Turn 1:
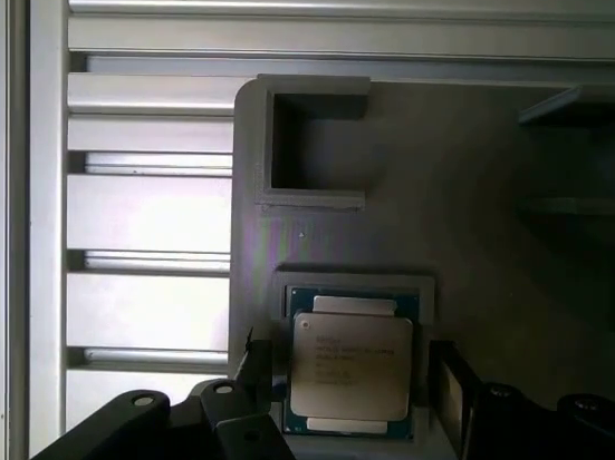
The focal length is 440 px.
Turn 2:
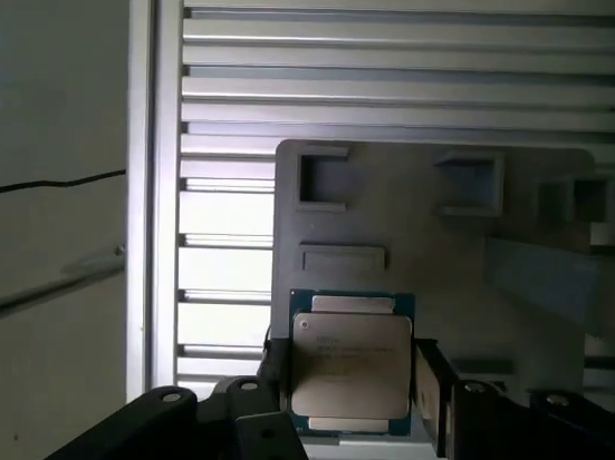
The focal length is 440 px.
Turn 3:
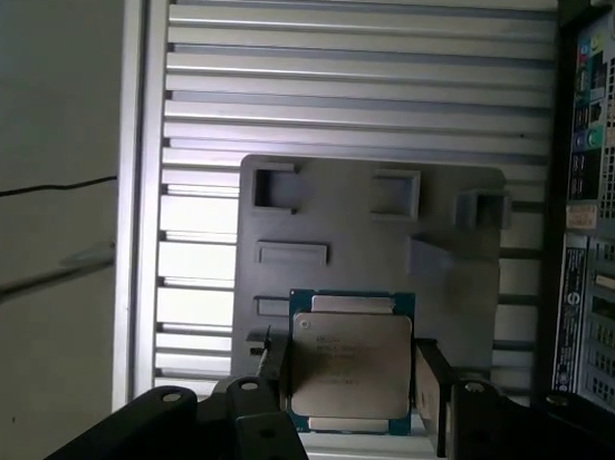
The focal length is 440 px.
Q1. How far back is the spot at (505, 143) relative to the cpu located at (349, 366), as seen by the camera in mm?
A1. 203 millimeters

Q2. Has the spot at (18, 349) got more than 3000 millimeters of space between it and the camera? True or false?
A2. false

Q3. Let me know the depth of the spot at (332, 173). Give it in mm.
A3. 362 millimeters

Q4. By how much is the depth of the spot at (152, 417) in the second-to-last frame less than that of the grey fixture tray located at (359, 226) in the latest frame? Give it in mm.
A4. 269 millimeters

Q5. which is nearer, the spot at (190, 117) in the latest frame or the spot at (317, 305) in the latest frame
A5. the spot at (317, 305) in the latest frame

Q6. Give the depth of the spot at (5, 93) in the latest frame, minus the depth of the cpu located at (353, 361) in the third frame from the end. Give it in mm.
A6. 1072 millimeters

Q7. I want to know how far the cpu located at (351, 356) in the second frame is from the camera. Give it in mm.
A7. 157 millimeters

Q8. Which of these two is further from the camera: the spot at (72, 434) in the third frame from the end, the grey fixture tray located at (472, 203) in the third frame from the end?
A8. the grey fixture tray located at (472, 203) in the third frame from the end

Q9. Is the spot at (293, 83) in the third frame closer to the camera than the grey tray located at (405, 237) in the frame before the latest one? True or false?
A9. false

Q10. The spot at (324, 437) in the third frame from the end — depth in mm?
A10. 164 millimeters

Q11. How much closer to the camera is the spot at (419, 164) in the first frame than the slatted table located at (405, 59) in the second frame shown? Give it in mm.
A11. 135 millimeters

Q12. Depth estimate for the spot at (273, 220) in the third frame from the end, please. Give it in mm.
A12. 167 millimeters

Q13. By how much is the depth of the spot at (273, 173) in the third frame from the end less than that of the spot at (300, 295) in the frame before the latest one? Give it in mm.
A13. 29 millimeters

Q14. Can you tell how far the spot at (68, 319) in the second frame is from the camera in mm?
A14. 1194 millimeters

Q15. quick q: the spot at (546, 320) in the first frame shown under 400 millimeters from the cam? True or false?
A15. true

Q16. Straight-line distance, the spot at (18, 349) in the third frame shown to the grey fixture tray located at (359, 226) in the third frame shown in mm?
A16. 1304 millimeters

